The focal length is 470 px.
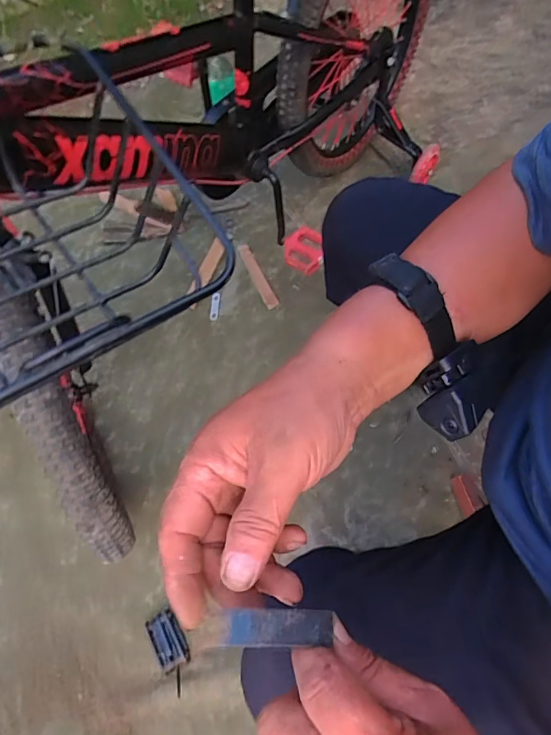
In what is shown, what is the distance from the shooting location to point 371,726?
190 mm

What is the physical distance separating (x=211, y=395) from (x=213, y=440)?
29.40 inches

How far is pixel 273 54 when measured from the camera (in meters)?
0.753

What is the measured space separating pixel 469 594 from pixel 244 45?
0.752m

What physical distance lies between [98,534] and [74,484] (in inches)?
3.28

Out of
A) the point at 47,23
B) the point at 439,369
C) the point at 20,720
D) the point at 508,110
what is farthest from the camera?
the point at 47,23

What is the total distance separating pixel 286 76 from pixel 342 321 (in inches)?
26.61

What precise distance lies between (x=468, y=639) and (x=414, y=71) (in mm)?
1220

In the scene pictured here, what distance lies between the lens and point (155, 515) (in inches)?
35.63

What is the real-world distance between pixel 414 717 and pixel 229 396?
797mm

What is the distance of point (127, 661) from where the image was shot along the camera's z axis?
804 millimetres

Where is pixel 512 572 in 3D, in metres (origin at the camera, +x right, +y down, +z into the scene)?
(0.186, 0.161, 0.353)

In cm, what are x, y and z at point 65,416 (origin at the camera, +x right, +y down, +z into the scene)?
(-21.9, 5.2, 53.4)

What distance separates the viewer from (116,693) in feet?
2.592

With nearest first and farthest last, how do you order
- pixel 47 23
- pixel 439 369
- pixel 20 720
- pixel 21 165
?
pixel 439 369 → pixel 21 165 → pixel 20 720 → pixel 47 23

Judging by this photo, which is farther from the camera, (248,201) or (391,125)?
(248,201)

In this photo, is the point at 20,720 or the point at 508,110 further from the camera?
the point at 508,110

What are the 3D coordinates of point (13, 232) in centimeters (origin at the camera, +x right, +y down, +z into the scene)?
(-26.3, -13.7, 51.7)

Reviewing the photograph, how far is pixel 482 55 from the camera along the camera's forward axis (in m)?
1.113

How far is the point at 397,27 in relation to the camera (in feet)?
3.061

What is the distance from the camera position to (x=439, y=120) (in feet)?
3.539

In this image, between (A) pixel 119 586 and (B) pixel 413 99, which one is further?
(B) pixel 413 99

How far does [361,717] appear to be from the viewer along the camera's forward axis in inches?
7.56
